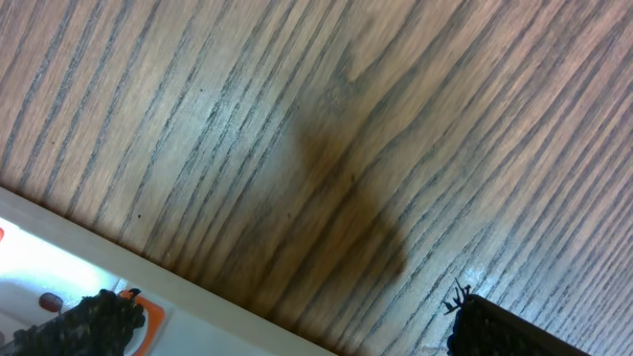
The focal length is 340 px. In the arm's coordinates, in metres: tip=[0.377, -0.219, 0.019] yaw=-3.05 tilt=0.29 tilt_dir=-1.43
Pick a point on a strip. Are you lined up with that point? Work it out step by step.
Strip: pixel (195, 308)
Going straight down, the gripper lands at: (296, 274)
Gap right in the image ~ -0.032 m
Gap up in the image ~ -0.005 m
Image right, in the arm's axes = (cos(yaw), sin(yaw)) = (cos(-3.05), sin(-3.05)) = (-0.996, -0.091)
Image up, in the arm's axes = (-sin(yaw), cos(yaw)) = (0.091, -0.996)
Move = gap right * image right + gap up * image up = -0.032 * (-0.996, -0.091) + (-0.005) * (0.091, -0.996) = (0.031, 0.008) m
New position = tip + move = (0.377, -0.219) + (0.031, 0.008) = (0.408, -0.211) m
Distance to move = sqrt(0.031**2 + 0.008**2) = 0.032 m
Lined up (within 0.02 m)? 0.032 >= 0.02, so no
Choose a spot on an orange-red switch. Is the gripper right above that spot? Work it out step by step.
Orange-red switch: pixel (151, 313)
Going straight down, the gripper lands at: (296, 274)
Gap right in the image ~ -0.044 m
Gap up in the image ~ -0.005 m
Image right, in the arm's axes = (cos(yaw), sin(yaw)) = (cos(-3.05), sin(-3.05)) = (-0.996, -0.091)
Image up, in the arm's axes = (-sin(yaw), cos(yaw)) = (0.091, -0.996)
Move = gap right * image right + gap up * image up = -0.044 * (-0.996, -0.091) + (-0.005) * (0.091, -0.996) = (0.043, 0.009) m
New position = tip + move = (0.377, -0.219) + (0.043, 0.009) = (0.420, -0.210) m
Distance to move = sqrt(0.043**2 + 0.009**2) = 0.044 m
Lined up (within 0.02 m)? 0.044 >= 0.02, so no
